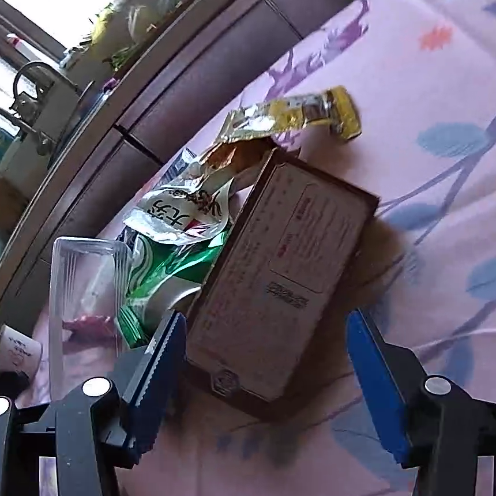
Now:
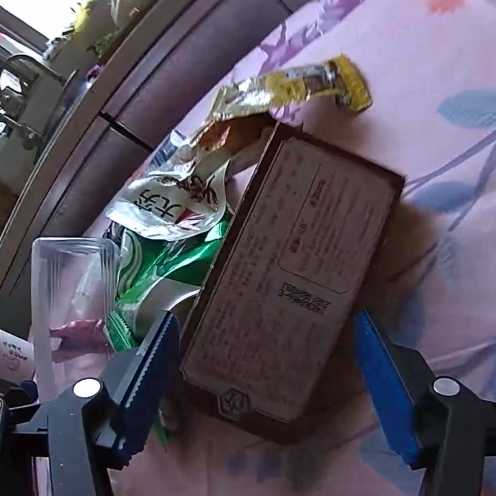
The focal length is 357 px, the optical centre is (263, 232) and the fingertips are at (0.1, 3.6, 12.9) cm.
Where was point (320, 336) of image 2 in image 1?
[299, 328]
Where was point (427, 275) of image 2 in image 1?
[394, 281]
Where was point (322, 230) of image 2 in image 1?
[305, 240]
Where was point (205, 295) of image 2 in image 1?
[205, 290]
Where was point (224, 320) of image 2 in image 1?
[219, 311]
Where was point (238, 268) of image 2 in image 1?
[234, 268]
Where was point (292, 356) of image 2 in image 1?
[275, 344]
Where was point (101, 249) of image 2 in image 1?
[114, 251]
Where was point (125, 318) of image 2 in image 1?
[135, 310]
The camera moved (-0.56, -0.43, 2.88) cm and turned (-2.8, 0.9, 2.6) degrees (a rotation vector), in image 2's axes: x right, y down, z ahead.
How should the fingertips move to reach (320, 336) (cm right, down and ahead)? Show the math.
Match in image 1: (299, 328)
Lens distortion: small
Without the rotation = (299, 328) rotated by (2.8, -0.9, -2.6) degrees = (297, 308)
Parallax in y = 308 - 336 = -28 px
Pixels from centre = 308 - 232 = 76 px
Depth = (focal length * move down - pixels from centre * move ahead) / parallax = (357 * (-0.43) - 76 * 2.88) / (-28) = (-153.51 - 218.88) / (-28) = -372.39 / (-28) = 13.3 cm
Right of the camera = (x - centre x) * depth / focal length = (320 - 263) * 13.3 / 357 = 2.1 cm
Down from the camera = (y - centre y) * depth / focal length = (336 - 232) * 13.3 / 357 = 3.9 cm
From the fingertips = (right, down, depth) - fingertips = (2.1, 3.9, 13.3) - (0.1, 3.6, 12.9) = (2.0, 0.3, 0.4) cm
Is that point where the fingertips would close? maybe
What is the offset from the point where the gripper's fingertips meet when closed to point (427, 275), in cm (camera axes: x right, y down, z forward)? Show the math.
Match in image 1: (394, 281)
Lens distortion: too large to triangulate
Depth ~ 13.1 cm
Right of the camera ~ 6.6 cm
Down from the camera ~ 1.7 cm
From the fingertips = (right, down, depth) - fingertips = (6.6, 1.7, 13.1) - (0.1, 3.6, 12.9) = (6.5, -1.9, 0.2) cm
Is that point where the fingertips would close? no
